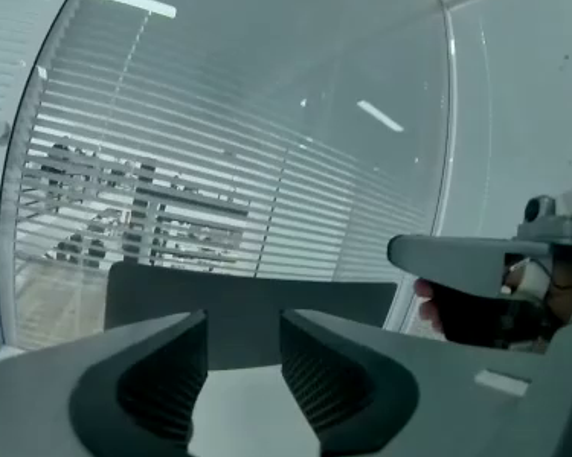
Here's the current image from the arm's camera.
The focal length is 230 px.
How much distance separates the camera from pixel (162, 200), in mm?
378 millimeters
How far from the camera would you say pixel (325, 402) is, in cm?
7.3 centimeters
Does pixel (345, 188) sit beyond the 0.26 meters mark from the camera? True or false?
True
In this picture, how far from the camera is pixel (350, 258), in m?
0.650 meters
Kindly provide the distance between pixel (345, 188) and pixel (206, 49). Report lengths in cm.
45.3 centimeters
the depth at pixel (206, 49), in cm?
34.5 centimeters
